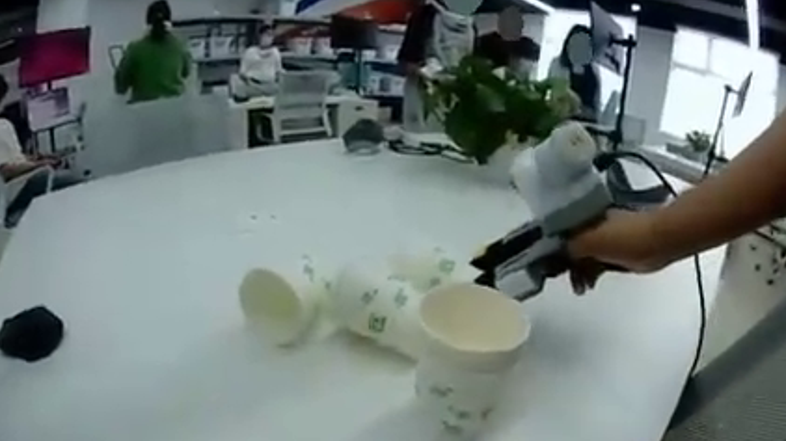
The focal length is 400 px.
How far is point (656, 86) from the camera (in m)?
4.437
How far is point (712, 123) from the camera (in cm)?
395.3
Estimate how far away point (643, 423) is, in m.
0.288
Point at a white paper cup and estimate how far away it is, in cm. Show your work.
Location: (373, 306)
Endpoints: (367, 337), (393, 275)
Apparent span = √((393 - 367)² + (337 - 275)²) = 67 px
Physical span ≈ 5.6 cm
Depth = focal length · physical span / apparent span = 400 · 5.6 / 67 = 33.4 cm
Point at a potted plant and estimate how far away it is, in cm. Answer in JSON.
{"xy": [494, 110], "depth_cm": 77.1}
